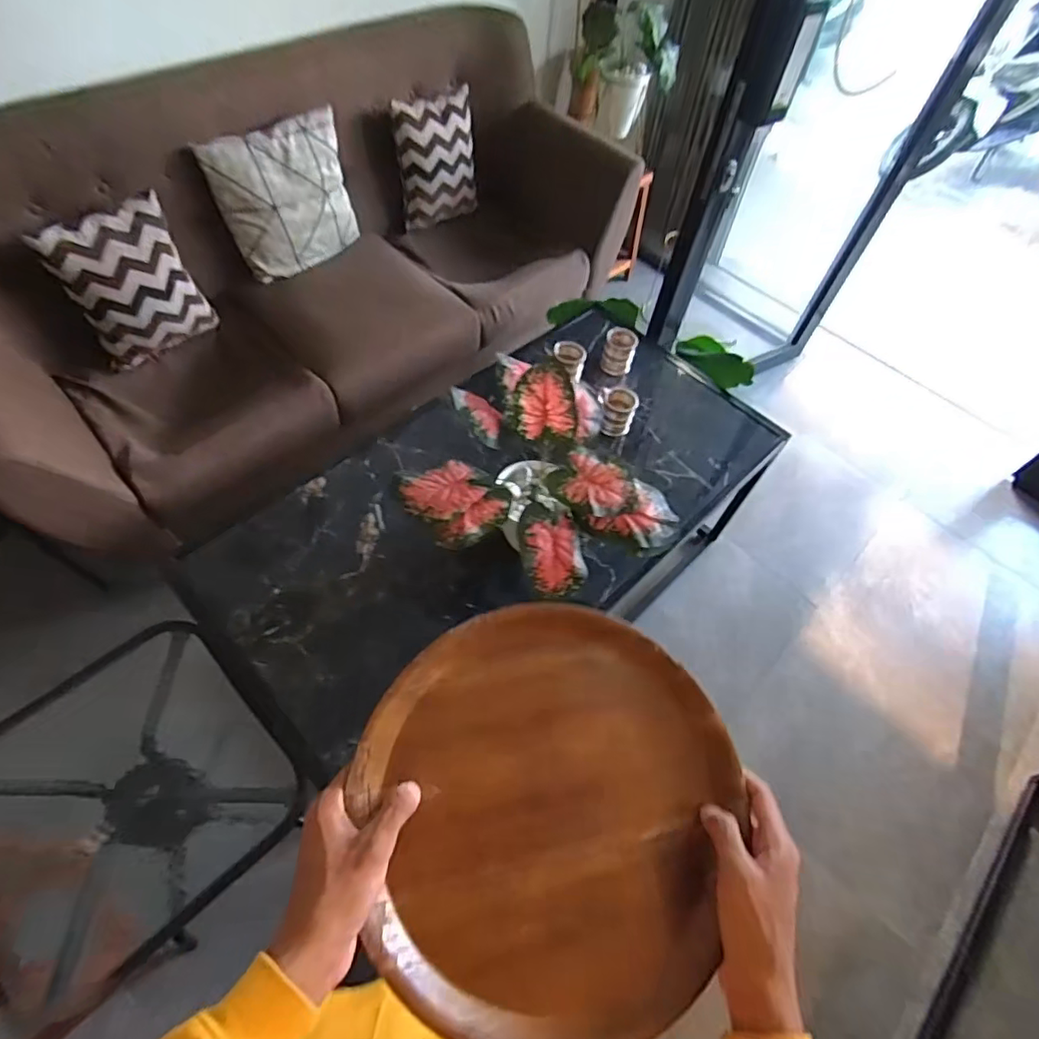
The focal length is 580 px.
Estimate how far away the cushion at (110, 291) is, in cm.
140.3
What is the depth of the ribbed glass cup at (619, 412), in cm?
134.9
